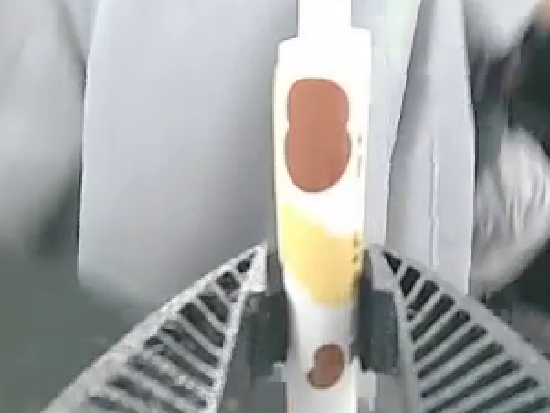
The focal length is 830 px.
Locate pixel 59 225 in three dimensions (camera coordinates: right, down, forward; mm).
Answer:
(-171, 14, 697)

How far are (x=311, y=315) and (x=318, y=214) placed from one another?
1.7 centimetres

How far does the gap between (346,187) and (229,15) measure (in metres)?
0.47

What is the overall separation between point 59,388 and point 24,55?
11.48 inches

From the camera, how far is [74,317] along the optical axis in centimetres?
51.4

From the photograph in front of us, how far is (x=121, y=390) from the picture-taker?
4.02 inches

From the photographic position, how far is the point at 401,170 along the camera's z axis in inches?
23.66

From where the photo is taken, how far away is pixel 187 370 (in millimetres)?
107

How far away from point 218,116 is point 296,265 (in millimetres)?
480

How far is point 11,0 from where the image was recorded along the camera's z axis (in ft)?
2.10

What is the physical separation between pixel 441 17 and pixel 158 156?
9.14 inches

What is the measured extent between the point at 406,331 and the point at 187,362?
2.8 cm

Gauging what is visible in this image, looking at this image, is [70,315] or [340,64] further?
[70,315]

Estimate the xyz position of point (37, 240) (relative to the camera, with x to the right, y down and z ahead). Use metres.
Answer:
(-0.185, 0.025, 0.688)

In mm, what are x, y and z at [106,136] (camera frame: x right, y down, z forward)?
(-125, -53, 639)

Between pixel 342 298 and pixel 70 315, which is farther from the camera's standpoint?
pixel 70 315

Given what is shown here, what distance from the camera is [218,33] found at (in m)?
0.58

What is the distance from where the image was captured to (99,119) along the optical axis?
0.64 m

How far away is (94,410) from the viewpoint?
0.324 ft

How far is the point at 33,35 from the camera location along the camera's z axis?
65.2 centimetres
